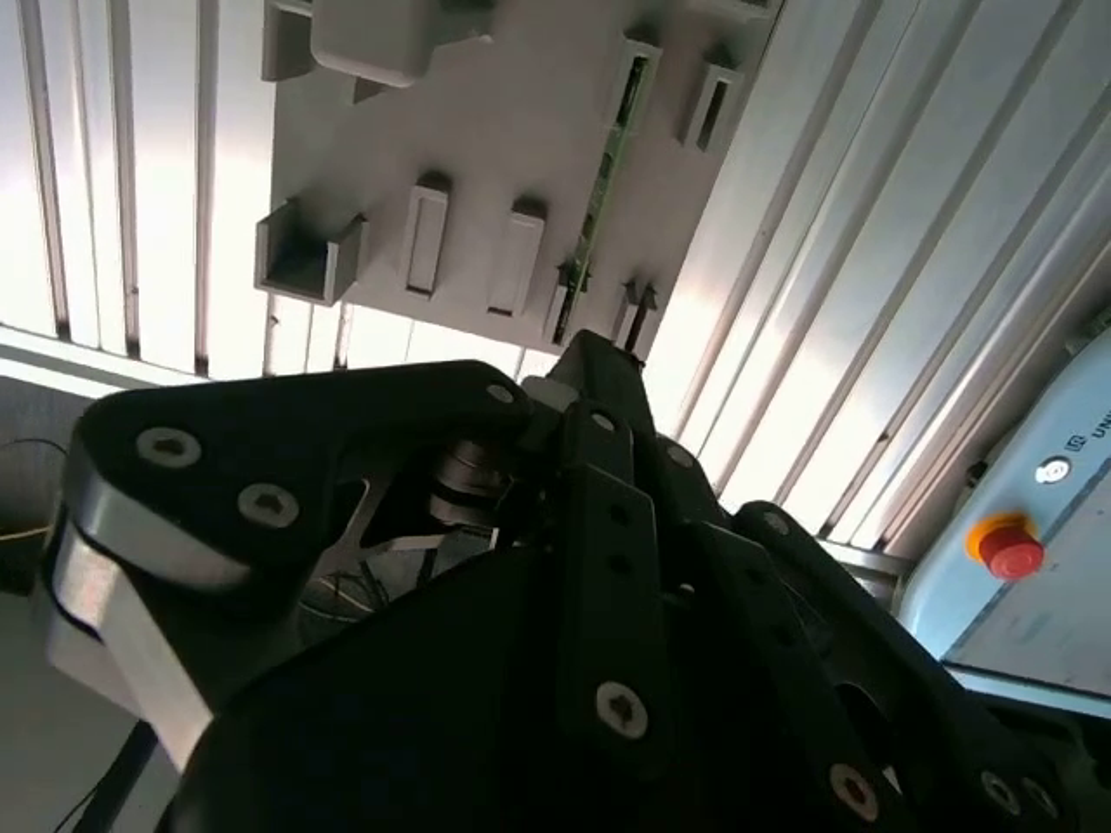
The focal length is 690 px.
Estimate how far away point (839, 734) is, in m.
0.074
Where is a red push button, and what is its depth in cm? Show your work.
Pixel: (1012, 554)
Edges: (995, 529), (1028, 575)
Apparent size = sqrt((1028 - 995)^2 + (575 - 529)^2) = 57 px
True size ≈ 2.9 cm
Distance = focal length * true size / apparent size = 690 * 2.9 / 57 = 35.1 cm
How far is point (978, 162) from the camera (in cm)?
32.0
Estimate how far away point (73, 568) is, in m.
0.076
